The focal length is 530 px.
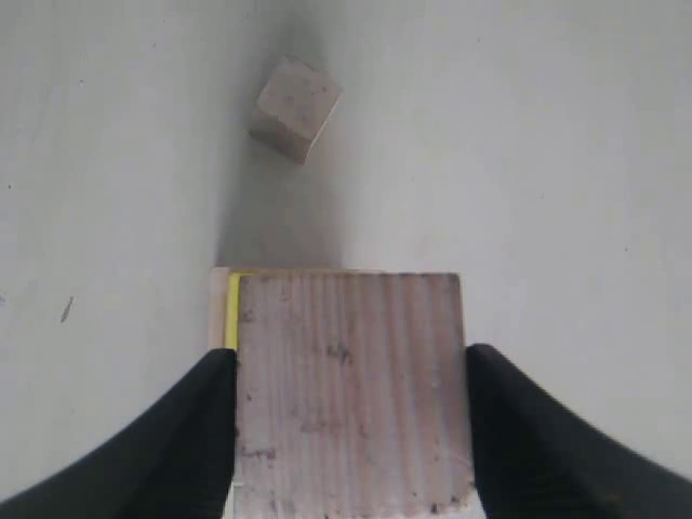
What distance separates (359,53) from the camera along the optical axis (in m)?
0.36

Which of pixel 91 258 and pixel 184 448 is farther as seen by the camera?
pixel 91 258

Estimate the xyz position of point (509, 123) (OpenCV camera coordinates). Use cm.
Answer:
(11.6, -8.1, 37.4)

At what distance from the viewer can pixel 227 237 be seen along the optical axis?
31.4cm

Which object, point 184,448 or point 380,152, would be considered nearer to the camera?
point 184,448

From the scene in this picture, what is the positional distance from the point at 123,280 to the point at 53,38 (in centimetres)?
15.2

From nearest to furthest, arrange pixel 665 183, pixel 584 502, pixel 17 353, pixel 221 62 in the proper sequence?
1. pixel 584 502
2. pixel 17 353
3. pixel 221 62
4. pixel 665 183

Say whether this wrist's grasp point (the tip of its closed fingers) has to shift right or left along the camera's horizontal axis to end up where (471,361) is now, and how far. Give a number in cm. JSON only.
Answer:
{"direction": "right", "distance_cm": 2.5}

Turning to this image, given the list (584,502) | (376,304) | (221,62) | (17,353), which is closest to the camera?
(584,502)

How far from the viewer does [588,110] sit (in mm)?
390

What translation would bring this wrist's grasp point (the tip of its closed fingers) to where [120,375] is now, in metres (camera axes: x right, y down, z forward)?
(-0.121, 0.039, 0.166)

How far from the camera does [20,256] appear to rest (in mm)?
288

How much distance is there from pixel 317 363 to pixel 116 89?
275mm

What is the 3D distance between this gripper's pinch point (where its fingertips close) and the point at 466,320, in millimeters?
229

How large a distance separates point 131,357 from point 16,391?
5.6cm

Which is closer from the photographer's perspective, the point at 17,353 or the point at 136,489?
the point at 136,489

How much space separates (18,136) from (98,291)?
0.10 meters

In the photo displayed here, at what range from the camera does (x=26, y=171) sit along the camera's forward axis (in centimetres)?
29.8

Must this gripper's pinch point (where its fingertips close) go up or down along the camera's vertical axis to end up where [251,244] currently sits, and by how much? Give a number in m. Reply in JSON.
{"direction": "up", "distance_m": 0.030}

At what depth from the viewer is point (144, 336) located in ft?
0.96

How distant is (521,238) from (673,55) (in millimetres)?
208

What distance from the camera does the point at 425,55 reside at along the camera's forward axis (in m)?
0.37

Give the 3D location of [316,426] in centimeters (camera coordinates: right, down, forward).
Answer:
(-0.4, 2.9, 8.4)

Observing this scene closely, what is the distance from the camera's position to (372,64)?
361mm

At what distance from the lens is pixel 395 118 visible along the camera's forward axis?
356 millimetres

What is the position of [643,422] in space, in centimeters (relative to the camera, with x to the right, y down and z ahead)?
(19.2, 11.8, 34.6)

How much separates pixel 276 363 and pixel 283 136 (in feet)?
0.73
